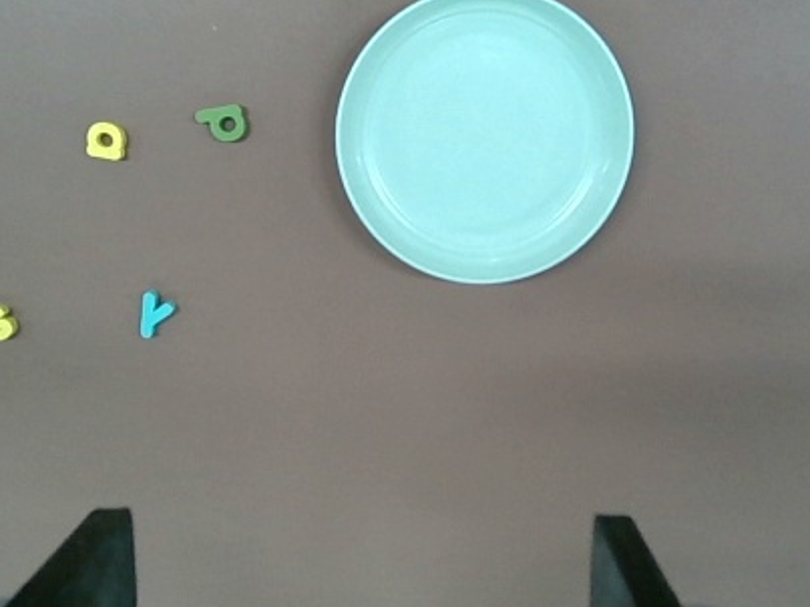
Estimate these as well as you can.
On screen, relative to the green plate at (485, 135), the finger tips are lower.
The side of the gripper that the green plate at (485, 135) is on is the right.
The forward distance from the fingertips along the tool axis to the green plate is 389 millimetres.
